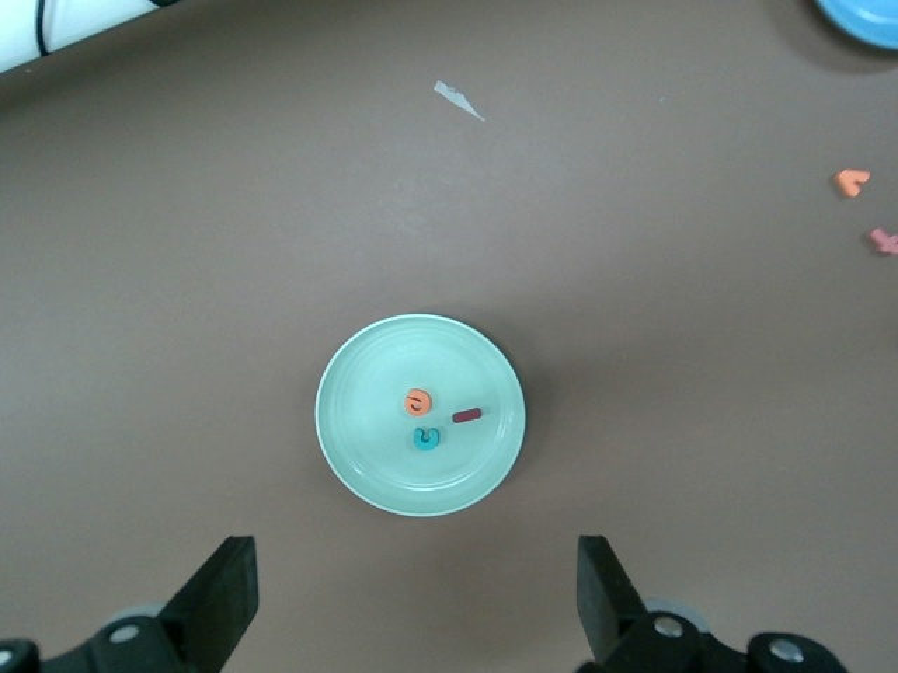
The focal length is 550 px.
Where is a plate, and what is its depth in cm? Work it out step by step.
Position in the image: (438, 356)
Endpoints: (316, 415), (525, 415)
Span in the image = 525 - 316 = 209 px
Real span: about 19.7 cm
Depth = focal length * real span / span in the image = 550 * 19.7 / 209 = 51.8 cm
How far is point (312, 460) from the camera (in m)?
0.546
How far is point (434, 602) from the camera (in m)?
0.569
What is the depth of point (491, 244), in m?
0.509
